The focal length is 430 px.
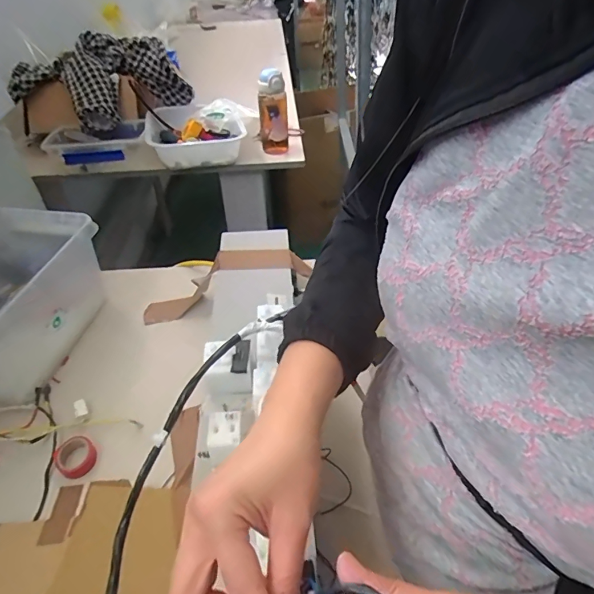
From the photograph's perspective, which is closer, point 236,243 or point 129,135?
point 236,243

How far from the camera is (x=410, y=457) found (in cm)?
33.1

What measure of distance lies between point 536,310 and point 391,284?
0.096 meters

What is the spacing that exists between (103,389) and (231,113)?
36.38 inches

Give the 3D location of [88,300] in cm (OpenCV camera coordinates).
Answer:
(-32.7, 0.5, 66.6)

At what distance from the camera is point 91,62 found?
1184mm

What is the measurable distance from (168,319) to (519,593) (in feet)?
1.825

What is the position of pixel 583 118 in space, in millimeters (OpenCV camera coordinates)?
(117, -73, 174)

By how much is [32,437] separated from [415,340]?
485mm

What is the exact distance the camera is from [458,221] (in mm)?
226

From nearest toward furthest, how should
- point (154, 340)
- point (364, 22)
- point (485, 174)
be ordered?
point (485, 174), point (154, 340), point (364, 22)

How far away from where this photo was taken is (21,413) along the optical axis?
554 mm

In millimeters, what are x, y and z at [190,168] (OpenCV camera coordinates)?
(-283, -340, 1128)

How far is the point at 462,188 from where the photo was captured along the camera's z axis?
0.728ft

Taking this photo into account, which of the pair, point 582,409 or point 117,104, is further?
point 117,104

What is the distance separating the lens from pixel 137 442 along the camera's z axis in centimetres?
52.2

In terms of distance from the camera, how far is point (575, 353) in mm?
181

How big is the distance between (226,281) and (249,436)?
0.383 metres

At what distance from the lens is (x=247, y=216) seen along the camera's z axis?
4.077 ft

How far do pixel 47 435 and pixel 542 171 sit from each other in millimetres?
578

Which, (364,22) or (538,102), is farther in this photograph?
(364,22)

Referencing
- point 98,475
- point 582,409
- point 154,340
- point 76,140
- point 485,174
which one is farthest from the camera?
point 76,140

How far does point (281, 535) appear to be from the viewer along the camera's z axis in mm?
236
